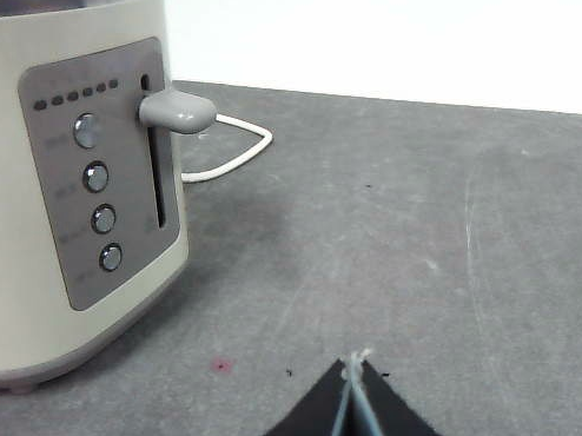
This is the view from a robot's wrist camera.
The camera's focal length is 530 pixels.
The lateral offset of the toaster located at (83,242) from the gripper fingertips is 122 millimetres left.
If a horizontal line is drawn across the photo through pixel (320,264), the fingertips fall below it.
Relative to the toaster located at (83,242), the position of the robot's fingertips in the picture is lower.
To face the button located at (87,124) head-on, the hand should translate 112 millimetres left and 48 millimetres up.
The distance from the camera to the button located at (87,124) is 220 millimetres.
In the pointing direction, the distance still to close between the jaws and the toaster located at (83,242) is 109 millimetres.
